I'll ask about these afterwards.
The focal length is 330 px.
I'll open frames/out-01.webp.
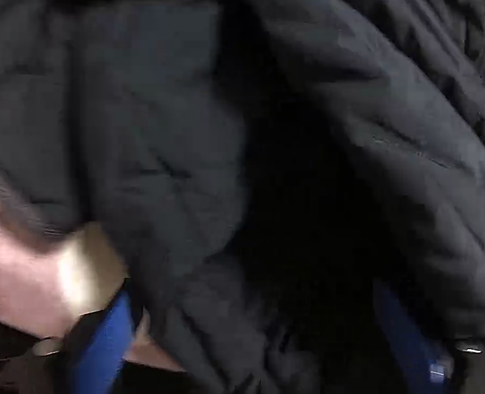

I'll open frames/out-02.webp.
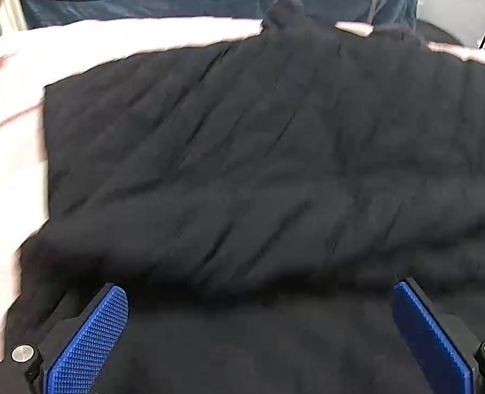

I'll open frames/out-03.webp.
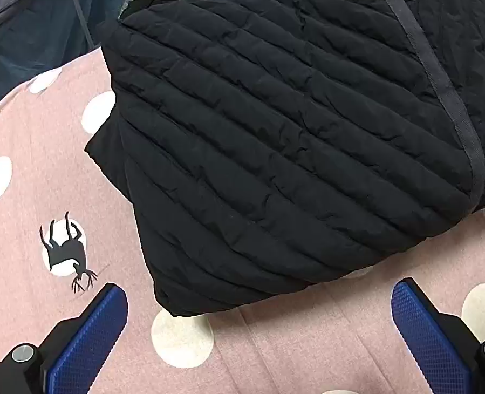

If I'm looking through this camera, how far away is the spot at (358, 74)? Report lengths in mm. I'd say 216 mm.
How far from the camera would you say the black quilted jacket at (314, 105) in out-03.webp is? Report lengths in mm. It's 218 mm away.
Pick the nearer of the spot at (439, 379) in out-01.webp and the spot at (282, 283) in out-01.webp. The spot at (439, 379) in out-01.webp is nearer.
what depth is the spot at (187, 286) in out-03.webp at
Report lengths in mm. Roughly 223 mm.
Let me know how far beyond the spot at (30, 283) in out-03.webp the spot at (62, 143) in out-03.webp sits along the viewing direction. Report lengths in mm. Something like 79 mm.
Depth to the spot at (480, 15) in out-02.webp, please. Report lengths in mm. It's about 1045 mm away.
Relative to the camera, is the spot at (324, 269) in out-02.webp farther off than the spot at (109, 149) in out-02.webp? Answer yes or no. no
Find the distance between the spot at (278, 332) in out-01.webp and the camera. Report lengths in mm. Its depth is about 103 mm.
